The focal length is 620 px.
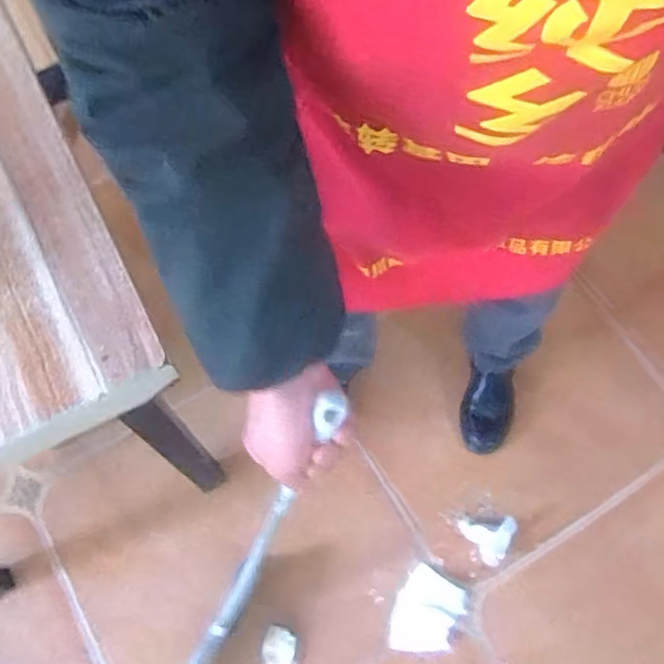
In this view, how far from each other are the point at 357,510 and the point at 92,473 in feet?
1.713

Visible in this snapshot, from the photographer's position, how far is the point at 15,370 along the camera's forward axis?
51.4cm

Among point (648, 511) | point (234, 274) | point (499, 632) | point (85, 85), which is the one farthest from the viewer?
point (648, 511)

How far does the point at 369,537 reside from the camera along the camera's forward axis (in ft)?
3.816

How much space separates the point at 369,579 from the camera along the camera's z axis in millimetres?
1129

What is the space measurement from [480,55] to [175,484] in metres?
1.082

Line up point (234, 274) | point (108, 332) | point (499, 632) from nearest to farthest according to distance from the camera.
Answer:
point (234, 274) < point (108, 332) < point (499, 632)

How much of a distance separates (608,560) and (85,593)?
1.007 meters

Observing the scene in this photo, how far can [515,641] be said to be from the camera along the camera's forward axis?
1.114m

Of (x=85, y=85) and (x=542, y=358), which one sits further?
(x=542, y=358)

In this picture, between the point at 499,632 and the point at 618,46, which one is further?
the point at 499,632

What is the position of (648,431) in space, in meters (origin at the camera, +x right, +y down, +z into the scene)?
(0.626, 0.199, 1.214)

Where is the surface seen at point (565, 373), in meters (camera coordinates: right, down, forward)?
(0.491, 0.090, 1.301)

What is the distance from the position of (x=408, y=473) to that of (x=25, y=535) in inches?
30.12

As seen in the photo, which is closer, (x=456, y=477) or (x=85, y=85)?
(x=85, y=85)

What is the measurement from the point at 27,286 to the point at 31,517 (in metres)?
0.858

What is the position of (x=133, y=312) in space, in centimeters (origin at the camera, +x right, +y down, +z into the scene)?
(-17.1, -1.6, 53.7)

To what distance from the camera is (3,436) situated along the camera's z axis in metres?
0.493

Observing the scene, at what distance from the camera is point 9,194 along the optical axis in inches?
23.22

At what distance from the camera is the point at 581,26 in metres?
0.242

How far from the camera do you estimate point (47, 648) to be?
1.120m

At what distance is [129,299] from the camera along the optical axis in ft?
1.781

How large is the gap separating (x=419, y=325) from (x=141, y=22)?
1098mm
